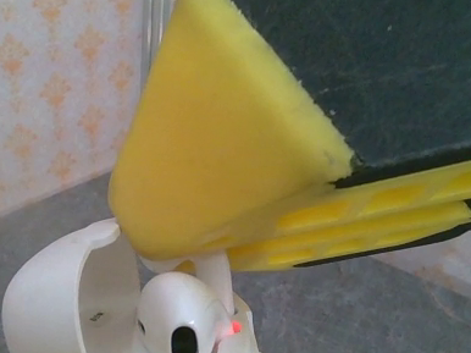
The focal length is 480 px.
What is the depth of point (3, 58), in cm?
64.7
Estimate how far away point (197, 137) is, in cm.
6.5
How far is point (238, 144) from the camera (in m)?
0.061
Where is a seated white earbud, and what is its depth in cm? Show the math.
Pixel: (183, 319)
Edges: (143, 290), (214, 349)
Size in pixels = √((214 − 143)² + (349 − 290)²) = 92 px
Actual size ≈ 1.3 cm
Depth = focal length × actual size / size in pixels = 480 × 1.3 / 92 = 6.8 cm
